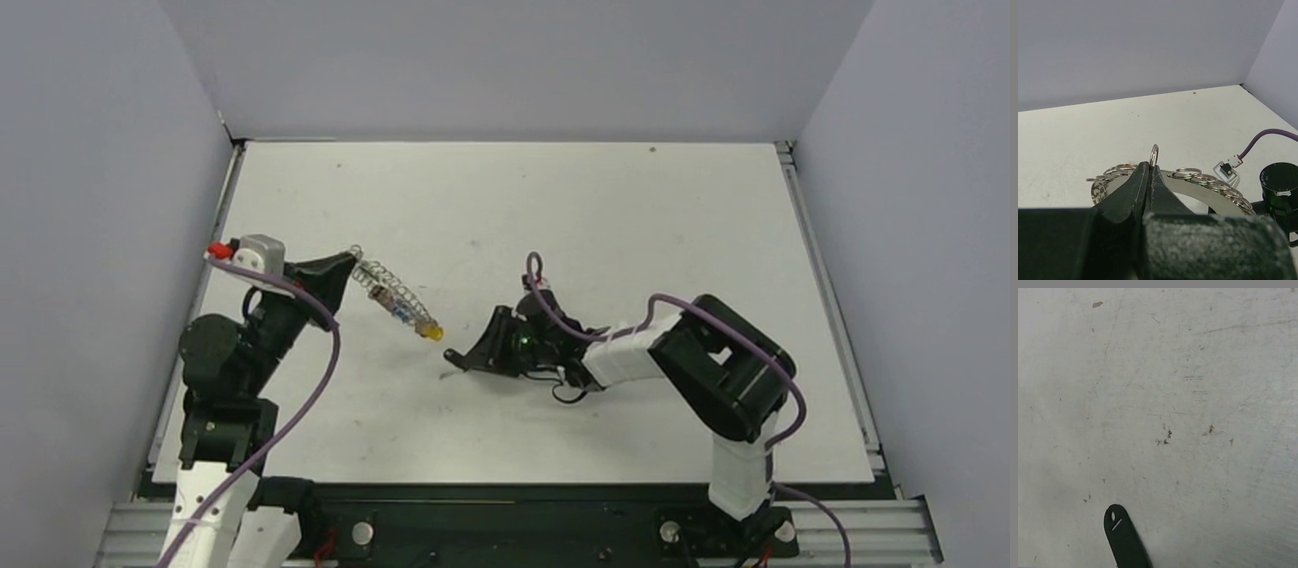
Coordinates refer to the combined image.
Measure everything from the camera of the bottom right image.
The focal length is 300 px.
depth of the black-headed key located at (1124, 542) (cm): 15.1
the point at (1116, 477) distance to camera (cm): 16.5
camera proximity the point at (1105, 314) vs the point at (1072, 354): point at (1105, 314)
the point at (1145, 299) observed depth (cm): 15.6
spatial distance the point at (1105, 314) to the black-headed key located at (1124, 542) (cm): 13.2
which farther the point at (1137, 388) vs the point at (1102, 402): point at (1102, 402)
